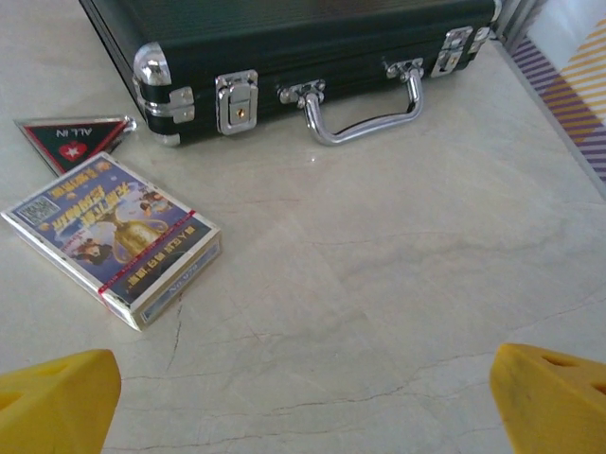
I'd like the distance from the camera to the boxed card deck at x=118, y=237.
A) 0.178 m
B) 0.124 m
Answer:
A
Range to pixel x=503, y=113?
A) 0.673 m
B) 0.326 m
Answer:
B
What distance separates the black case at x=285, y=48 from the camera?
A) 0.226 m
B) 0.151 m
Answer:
A
